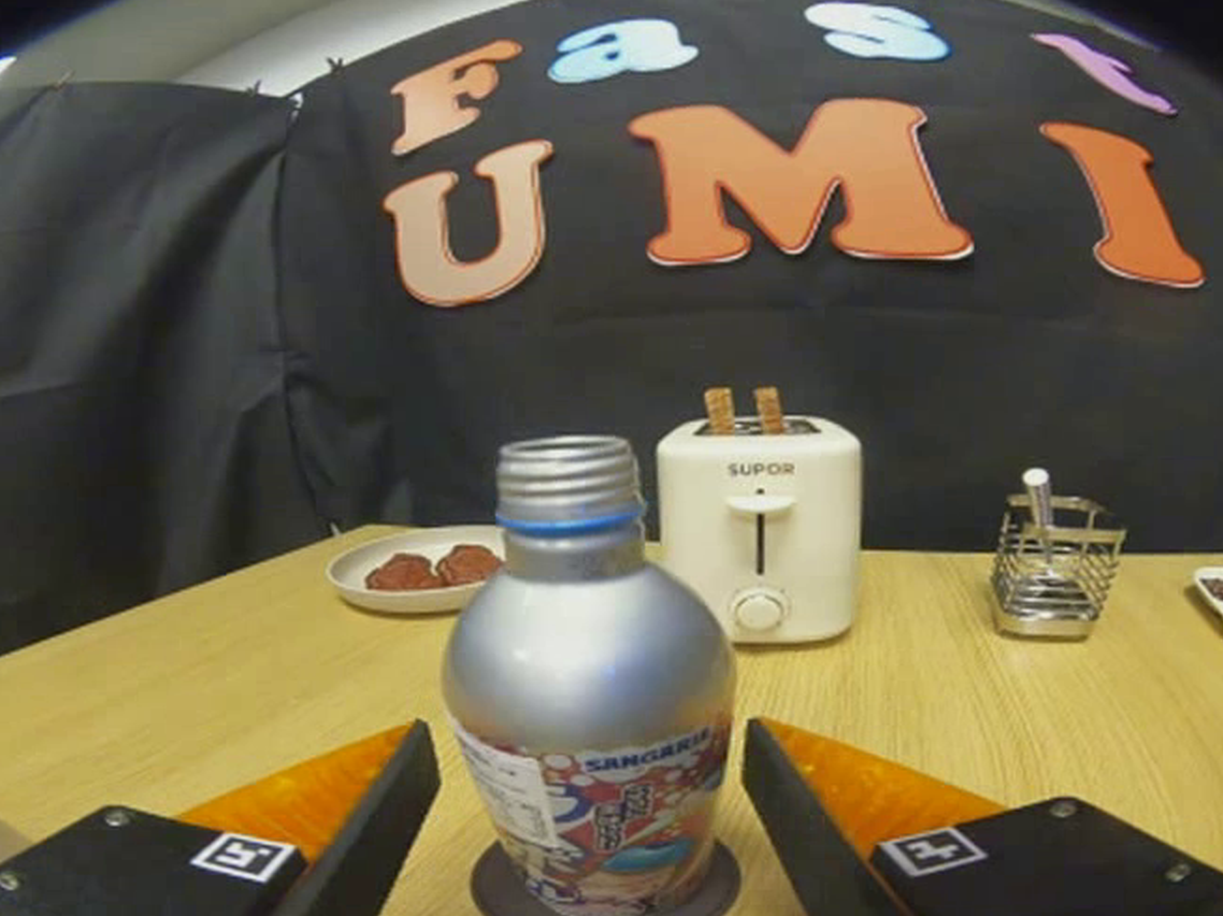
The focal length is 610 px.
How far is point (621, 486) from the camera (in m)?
0.134
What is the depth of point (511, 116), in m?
0.667
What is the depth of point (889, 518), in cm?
64.1
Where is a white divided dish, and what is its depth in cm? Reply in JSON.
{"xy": [427, 541], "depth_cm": 66.6}
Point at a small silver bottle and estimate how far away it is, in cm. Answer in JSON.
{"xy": [593, 672], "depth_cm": 12.8}
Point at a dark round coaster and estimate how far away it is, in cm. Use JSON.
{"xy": [518, 915], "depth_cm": 16.8}
